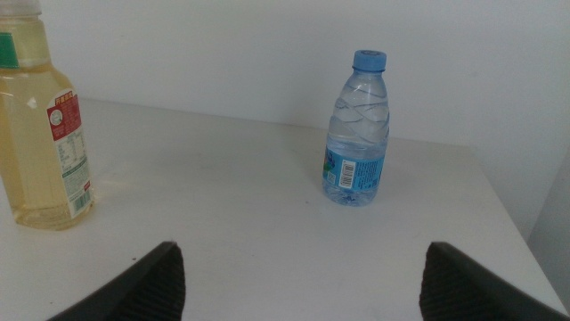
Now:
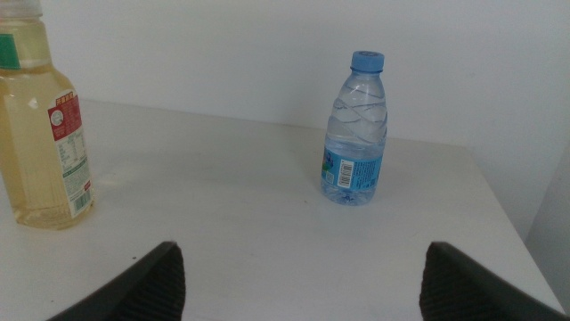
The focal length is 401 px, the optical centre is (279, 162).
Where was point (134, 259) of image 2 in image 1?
[133, 259]
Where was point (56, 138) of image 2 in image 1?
[55, 138]
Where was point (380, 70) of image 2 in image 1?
[382, 70]
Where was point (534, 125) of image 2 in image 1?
[537, 125]
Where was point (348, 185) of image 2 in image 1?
[350, 186]
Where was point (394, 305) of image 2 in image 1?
[396, 307]
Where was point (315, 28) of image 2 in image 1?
[317, 27]
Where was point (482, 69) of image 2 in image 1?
[484, 69]
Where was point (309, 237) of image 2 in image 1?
[310, 238]
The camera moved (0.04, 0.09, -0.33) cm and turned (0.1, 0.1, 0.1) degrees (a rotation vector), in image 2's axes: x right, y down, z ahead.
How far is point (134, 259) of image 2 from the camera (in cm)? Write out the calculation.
Match in image 1: (133, 259)
Lens distortion: small
Corrected for the turn = (133, 259) rotated by (-0.1, -0.1, -0.1) degrees = (132, 260)
Parallax in x = 132 − 134 = -2 px, too small to triangulate
Depth by eye ≈ 35.9 cm
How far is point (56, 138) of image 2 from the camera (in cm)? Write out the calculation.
Match in image 1: (55, 138)
Lens distortion: small
Corrected for the turn = (55, 138) rotated by (-0.1, -0.1, -0.1) degrees = (54, 139)
Parallax in x = 54 − 56 = -2 px, too small to triangulate
Depth by eye ≈ 34.5 cm
